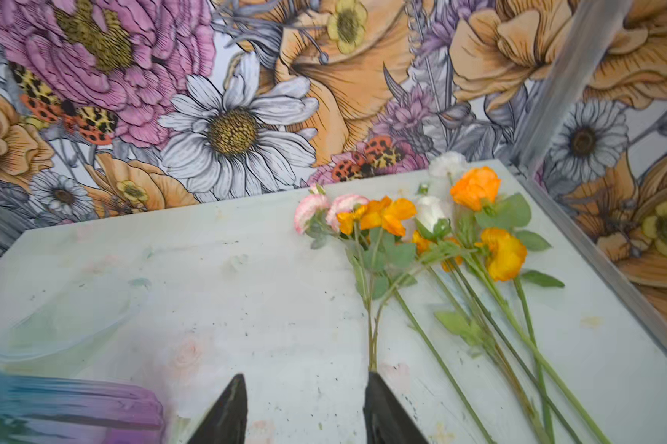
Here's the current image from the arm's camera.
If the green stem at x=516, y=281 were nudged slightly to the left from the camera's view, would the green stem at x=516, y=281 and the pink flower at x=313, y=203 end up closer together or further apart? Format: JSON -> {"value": "closer together"}
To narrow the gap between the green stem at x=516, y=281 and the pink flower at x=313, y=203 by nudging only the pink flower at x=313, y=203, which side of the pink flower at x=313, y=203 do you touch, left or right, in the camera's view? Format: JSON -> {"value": "left"}
